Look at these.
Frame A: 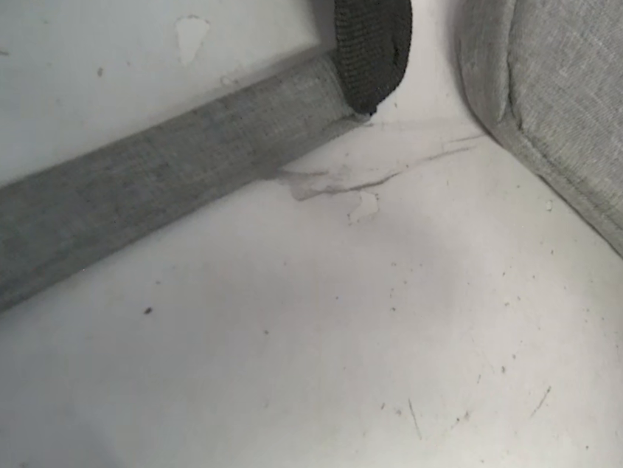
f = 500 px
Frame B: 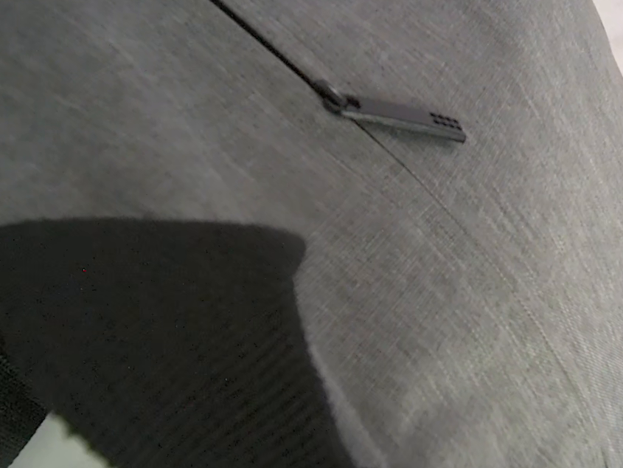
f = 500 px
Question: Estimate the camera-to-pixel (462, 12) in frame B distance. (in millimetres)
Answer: 165mm

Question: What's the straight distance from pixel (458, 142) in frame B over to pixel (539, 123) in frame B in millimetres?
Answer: 43mm

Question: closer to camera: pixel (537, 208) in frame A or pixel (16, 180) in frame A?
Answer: pixel (16, 180) in frame A

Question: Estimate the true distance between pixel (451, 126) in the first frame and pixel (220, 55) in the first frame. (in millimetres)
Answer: 68mm

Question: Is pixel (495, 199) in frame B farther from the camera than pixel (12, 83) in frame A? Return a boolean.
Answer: true

